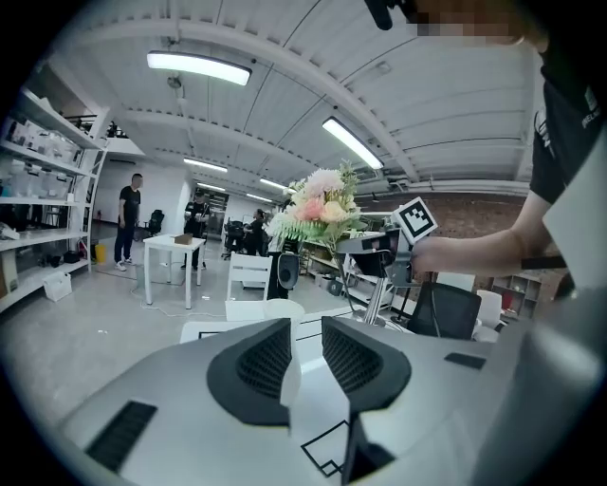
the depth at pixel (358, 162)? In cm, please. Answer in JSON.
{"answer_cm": 269.8}
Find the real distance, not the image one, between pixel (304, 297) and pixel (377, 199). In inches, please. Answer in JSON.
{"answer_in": 98.5}
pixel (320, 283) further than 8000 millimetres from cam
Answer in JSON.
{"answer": false}
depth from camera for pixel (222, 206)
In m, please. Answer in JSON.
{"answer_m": 4.955}
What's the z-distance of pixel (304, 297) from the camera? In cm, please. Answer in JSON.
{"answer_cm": 260.2}
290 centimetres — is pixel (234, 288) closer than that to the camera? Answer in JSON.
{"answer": true}
